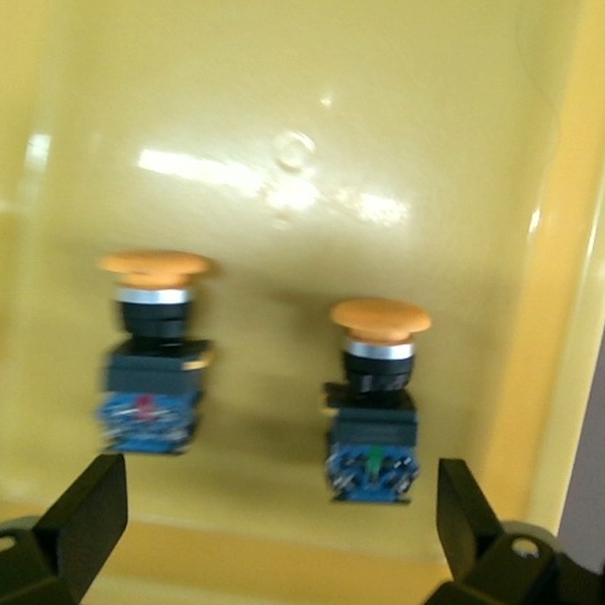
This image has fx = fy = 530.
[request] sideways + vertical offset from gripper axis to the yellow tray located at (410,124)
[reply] Right 49 mm, up 116 mm.
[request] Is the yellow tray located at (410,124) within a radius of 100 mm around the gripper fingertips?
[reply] No.
